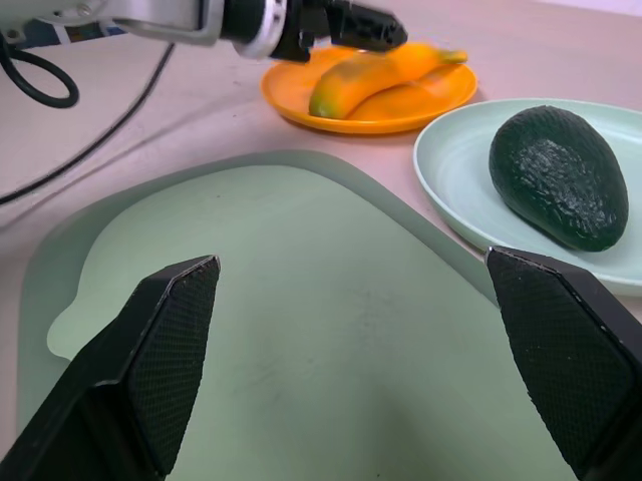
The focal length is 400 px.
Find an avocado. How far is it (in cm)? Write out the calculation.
Position in the image: (557, 176)
Endpoints: (498, 131), (627, 219)
Span in the image = sqrt((627 - 498)**2 + (219 - 131)**2) = 156 px
True span ~ 8.4 cm
Distance = focal length * true span / span in the image = 400 * 8.4 / 156 = 21.5 cm
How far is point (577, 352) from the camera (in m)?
0.07
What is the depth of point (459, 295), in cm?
19.3
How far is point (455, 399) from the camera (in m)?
0.15
